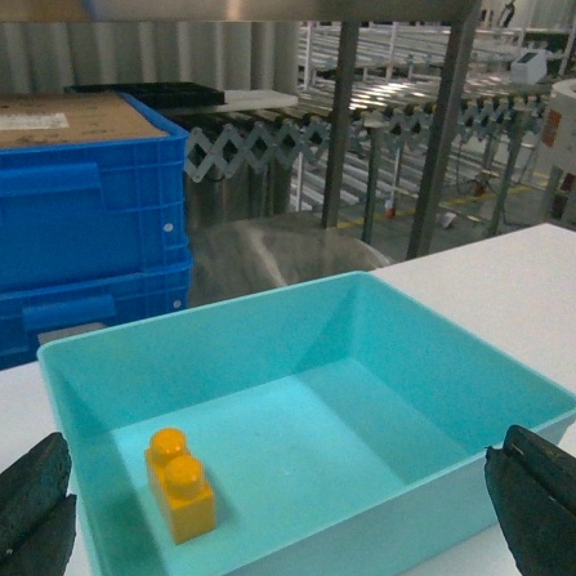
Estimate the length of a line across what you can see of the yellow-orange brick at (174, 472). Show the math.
Actual size ≈ 7.9 cm
Opposite edges: (156, 432), (202, 534)
Size in the image = √((202 − 156)² + (534 − 432)²) = 112 px
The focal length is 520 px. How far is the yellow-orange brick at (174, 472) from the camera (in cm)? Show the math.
Depth = focal length × actual size ÷ size in the image = 520 × 7.9 ÷ 112 = 36.7 cm
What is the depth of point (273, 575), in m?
0.257
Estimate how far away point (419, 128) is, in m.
2.016
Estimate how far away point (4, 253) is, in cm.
57.9
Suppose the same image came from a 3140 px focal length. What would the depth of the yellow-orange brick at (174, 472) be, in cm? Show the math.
Depth = focal length × actual size ÷ size in the image = 3140 × 7.9 ÷ 112 = 221.5 cm
